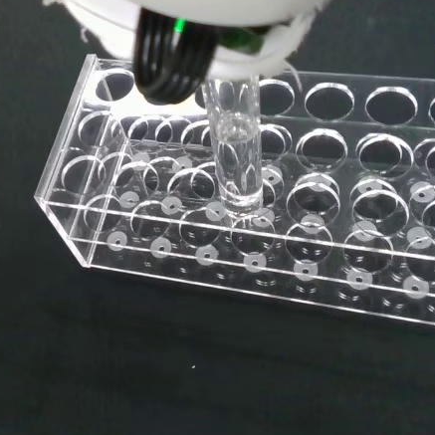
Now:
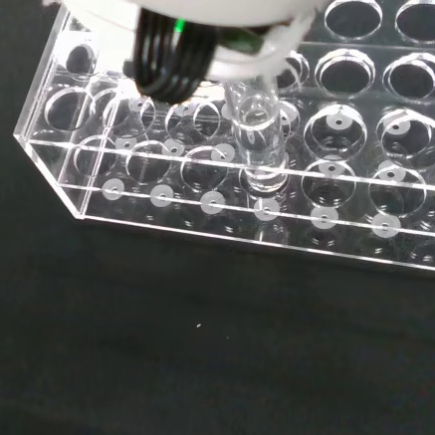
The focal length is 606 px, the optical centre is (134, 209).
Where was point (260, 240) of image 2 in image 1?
[248, 289]
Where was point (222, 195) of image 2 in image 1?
[215, 248]
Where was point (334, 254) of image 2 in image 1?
[315, 303]
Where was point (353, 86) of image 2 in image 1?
[331, 153]
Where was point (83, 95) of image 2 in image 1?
[93, 161]
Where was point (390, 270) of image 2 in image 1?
[364, 318]
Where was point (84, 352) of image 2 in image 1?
[89, 391]
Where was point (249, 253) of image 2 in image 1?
[238, 301]
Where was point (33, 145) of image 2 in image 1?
[50, 206]
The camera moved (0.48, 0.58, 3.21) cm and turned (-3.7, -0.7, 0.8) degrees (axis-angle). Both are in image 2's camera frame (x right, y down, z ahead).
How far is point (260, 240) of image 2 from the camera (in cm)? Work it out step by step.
Same point in image 1: (248, 289)
Lens distortion: small
With the camera's turn undone = (248, 289) rotated by (3.7, 0.7, -0.8) degrees = (256, 248)
Disparity in y = 248 − 240 = 8 px, too small to triangulate
Estimated depth ≈ 26.5 cm
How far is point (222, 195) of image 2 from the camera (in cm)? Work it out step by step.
Same point in image 1: (215, 248)
Lens distortion: small
With the camera's turn undone = (215, 248) rotated by (3.7, 0.7, -0.8) degrees = (223, 208)
Disparity in y = 208 − 195 = 13 px
Pixels from centre = 208 − 209 = -1 px
Depth = (focal length × move down − pixels from centre × move ahead) ÷ disparity = (606 × 0.58 − (-1) × 3.21) ÷ 13 = (351.48 − (-3.21)) ÷ 13 = 354.69 ÷ 13 = 27.3 cm
